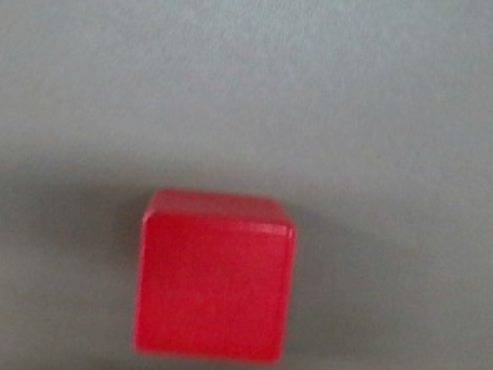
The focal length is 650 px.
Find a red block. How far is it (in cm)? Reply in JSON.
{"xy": [214, 249], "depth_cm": 20.9}
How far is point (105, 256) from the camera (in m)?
0.261
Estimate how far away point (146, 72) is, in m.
0.245
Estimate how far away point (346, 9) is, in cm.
23.8
